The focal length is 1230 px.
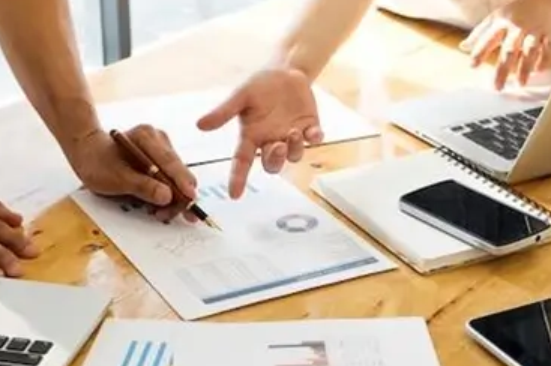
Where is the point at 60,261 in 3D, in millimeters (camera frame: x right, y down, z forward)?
(-192, 70, 1102)

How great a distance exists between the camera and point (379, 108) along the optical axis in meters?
1.46

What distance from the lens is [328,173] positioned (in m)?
1.28

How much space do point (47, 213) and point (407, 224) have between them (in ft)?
1.14

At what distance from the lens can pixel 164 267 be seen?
3.55 feet

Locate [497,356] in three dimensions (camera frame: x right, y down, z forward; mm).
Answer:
(171, 133, 947)

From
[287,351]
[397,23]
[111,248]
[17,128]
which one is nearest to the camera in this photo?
[287,351]

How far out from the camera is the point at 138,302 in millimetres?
1032

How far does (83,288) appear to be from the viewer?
103 centimetres

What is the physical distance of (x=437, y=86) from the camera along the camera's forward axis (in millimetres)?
1529

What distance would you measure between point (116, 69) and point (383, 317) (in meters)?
0.69

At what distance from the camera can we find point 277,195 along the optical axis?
1229 millimetres

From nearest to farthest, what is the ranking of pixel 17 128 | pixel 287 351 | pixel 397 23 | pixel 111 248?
pixel 287 351 → pixel 111 248 → pixel 17 128 → pixel 397 23

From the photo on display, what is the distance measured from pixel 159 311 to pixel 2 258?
0.16m

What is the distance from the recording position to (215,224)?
3.83 ft

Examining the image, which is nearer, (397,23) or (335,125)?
(335,125)

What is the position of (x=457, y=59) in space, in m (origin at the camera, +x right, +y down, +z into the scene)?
(0.24, -0.16, 1.63)

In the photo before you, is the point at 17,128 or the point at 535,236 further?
the point at 17,128

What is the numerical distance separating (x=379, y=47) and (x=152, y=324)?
784 millimetres

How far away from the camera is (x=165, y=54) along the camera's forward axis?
162 cm

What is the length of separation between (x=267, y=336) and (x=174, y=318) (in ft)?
0.28

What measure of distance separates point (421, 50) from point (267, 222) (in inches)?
22.6

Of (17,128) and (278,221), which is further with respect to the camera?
(17,128)
